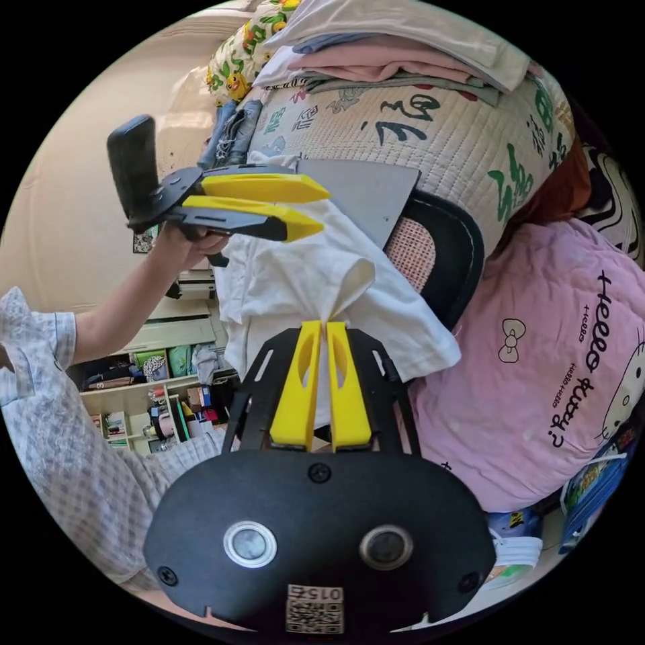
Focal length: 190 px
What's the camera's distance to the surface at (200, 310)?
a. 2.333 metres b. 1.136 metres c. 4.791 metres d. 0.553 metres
a.
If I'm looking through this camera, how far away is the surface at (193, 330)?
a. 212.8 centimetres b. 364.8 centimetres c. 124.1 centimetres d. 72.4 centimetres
a.
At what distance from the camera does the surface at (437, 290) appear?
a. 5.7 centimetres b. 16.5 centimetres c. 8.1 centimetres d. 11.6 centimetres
b.
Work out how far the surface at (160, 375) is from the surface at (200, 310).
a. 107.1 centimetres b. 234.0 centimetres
a.
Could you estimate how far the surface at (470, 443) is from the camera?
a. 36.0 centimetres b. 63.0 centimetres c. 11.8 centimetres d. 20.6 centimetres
a.
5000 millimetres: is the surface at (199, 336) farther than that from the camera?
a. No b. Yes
a.
